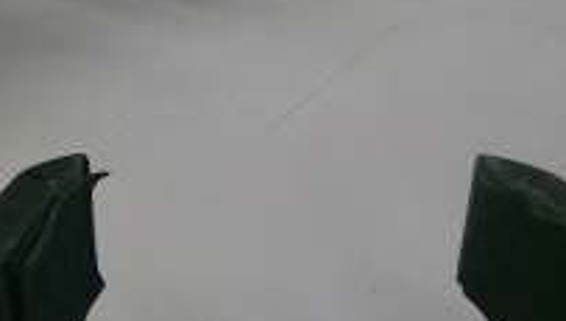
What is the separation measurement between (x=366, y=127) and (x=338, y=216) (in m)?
0.050

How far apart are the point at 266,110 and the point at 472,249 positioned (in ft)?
0.513

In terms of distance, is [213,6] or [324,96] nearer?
[324,96]

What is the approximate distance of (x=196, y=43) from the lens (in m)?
0.304

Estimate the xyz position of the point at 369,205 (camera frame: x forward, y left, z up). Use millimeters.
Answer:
(202, -28, -15)

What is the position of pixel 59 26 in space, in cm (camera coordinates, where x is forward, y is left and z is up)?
(33.7, 12.7, 7.6)

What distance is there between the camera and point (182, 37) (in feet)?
1.021

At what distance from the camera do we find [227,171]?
0.729ft

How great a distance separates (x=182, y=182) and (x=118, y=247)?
3.6cm

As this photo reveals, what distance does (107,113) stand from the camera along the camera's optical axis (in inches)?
10.26

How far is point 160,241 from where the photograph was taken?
19.6cm

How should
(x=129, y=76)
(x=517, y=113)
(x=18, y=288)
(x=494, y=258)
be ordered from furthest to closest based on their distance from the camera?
(x=129, y=76) → (x=517, y=113) → (x=494, y=258) → (x=18, y=288)

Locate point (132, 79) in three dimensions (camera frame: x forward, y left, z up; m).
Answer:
(0.282, 0.071, 0.038)

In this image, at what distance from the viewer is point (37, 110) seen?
26.9 centimetres

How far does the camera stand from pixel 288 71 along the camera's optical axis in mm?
275

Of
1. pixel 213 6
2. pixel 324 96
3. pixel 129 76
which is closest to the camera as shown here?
pixel 324 96

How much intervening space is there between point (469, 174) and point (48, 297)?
0.163 meters

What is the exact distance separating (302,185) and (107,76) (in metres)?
0.127

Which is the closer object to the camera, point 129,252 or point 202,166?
point 129,252

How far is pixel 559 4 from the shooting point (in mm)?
299

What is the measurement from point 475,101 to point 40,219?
19.8 centimetres

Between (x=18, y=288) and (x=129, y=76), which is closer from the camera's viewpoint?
(x=18, y=288)

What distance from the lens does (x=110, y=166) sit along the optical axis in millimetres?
232
